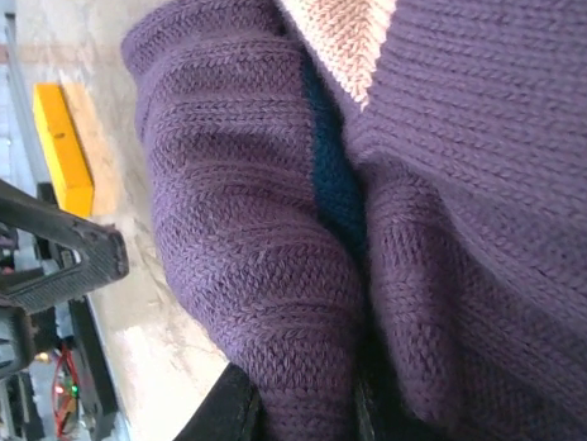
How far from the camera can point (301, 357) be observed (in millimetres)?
75

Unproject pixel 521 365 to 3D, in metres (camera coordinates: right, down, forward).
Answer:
(0.032, 0.020, 0.070)

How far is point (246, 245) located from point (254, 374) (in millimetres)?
20

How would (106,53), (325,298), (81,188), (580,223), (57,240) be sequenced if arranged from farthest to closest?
(81,188), (106,53), (57,240), (325,298), (580,223)

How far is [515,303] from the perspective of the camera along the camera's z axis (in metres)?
0.069

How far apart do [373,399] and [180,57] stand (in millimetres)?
69

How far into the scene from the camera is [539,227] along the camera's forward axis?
6.0cm

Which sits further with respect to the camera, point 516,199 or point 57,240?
point 57,240

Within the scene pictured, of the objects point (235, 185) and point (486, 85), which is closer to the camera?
point (486, 85)

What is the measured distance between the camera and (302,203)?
0.089 meters

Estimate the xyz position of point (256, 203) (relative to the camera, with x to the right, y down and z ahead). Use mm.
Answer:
(-6, -3, 86)

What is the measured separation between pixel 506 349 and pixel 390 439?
0.073ft

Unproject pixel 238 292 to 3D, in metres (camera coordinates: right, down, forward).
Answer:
(-0.009, 0.011, 0.080)

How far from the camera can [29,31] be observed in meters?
0.395

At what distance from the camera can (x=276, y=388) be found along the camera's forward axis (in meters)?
0.074

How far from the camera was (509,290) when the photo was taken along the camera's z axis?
0.069 metres

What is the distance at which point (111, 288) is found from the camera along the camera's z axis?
28.5cm

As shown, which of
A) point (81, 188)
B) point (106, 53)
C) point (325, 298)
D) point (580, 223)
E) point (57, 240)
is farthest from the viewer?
point (81, 188)

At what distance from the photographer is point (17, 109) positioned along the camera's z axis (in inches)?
20.39

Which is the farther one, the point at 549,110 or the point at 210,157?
the point at 210,157

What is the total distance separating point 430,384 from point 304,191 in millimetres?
38

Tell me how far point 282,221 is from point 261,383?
1.02 inches
